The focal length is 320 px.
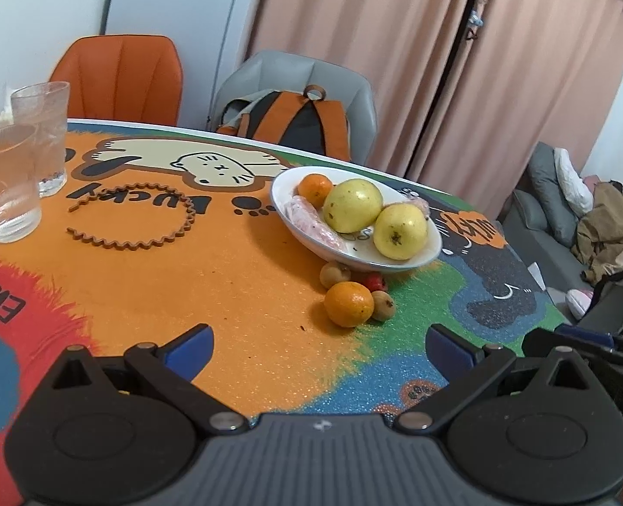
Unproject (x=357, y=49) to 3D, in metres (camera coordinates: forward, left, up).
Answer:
(1.320, -0.215, 0.982)

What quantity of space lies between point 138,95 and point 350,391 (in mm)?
1069

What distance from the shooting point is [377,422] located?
0.200 ft

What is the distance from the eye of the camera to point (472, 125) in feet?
5.073

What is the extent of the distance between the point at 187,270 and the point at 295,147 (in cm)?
57.2

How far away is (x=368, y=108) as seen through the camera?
84.4cm

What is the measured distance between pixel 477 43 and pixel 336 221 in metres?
1.614

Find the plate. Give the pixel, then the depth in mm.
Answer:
(428, 256), 326 mm

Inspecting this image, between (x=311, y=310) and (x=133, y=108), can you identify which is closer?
(x=311, y=310)

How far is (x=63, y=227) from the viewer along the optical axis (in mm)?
257

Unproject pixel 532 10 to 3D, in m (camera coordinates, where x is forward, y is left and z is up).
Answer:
(1.085, -1.230, 1.364)

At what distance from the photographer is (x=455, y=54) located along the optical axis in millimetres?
1322

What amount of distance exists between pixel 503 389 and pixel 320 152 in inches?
30.03

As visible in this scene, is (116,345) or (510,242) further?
(510,242)

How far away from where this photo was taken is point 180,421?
59mm

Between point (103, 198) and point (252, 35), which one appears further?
point (252, 35)

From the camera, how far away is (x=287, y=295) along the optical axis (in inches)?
10.97

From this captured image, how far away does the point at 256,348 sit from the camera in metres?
0.227
